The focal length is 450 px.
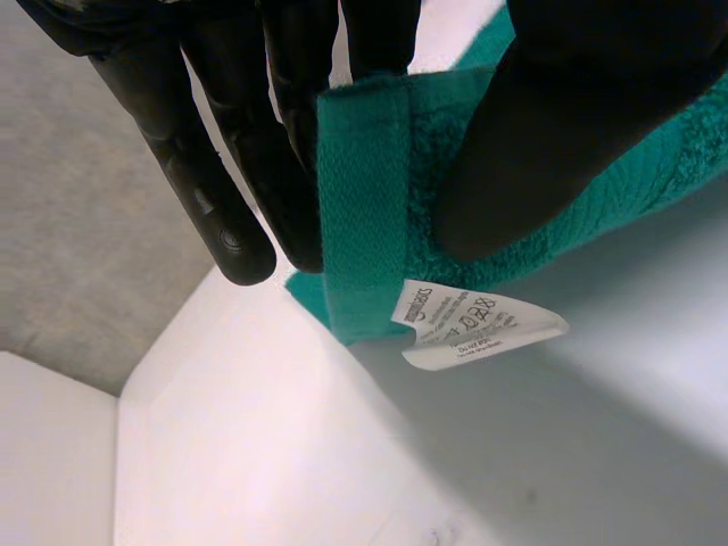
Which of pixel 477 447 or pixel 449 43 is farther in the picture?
pixel 449 43

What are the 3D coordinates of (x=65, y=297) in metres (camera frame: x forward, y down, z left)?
(0.617, 0.029, 0.418)

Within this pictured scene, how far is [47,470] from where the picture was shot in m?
0.462

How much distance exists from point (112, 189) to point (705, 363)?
2.175 ft

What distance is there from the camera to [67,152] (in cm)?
57.2

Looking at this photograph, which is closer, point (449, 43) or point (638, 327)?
point (638, 327)

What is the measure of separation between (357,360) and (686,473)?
0.198 metres

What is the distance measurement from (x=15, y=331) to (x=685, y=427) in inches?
29.13

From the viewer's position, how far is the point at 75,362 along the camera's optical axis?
0.647m

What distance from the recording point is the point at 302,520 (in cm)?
26.5

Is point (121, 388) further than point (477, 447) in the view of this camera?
Yes

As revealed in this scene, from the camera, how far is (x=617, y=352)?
19.2 cm

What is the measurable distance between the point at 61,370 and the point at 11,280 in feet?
0.477

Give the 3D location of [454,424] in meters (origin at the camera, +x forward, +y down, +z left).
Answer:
(0.226, 0.075, -0.045)

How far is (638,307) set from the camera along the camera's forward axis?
7.75 inches

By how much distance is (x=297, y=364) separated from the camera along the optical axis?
1.212ft

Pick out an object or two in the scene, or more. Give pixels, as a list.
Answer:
- white label (466, 325)

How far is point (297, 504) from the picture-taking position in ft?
0.902
